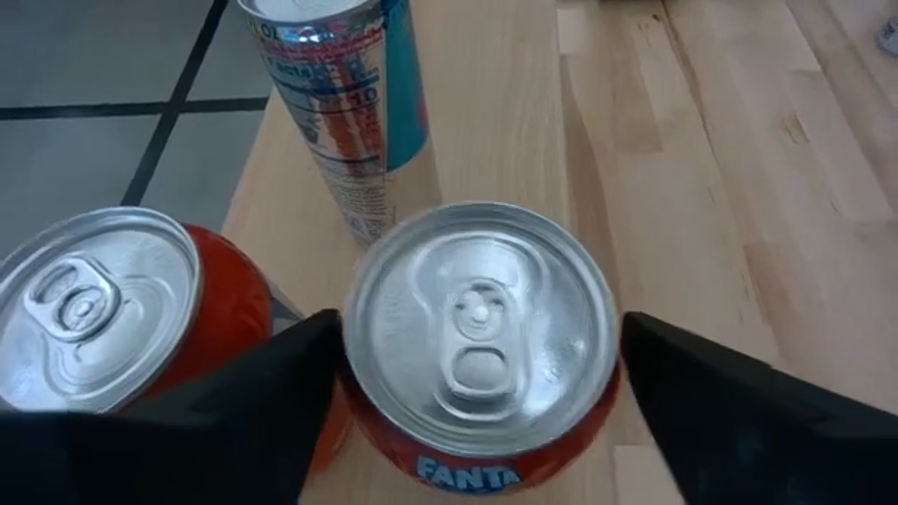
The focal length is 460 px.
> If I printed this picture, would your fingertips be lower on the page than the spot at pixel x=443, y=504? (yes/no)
no
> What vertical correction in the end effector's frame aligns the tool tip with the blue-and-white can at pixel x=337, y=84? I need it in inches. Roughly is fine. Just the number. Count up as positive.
2
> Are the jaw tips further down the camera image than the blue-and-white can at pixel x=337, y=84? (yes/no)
yes
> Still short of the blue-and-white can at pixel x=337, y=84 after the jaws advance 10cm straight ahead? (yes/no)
no
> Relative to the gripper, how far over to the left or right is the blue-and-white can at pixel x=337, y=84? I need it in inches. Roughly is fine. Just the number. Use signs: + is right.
-2
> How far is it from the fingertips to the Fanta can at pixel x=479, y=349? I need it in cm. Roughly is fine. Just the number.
2
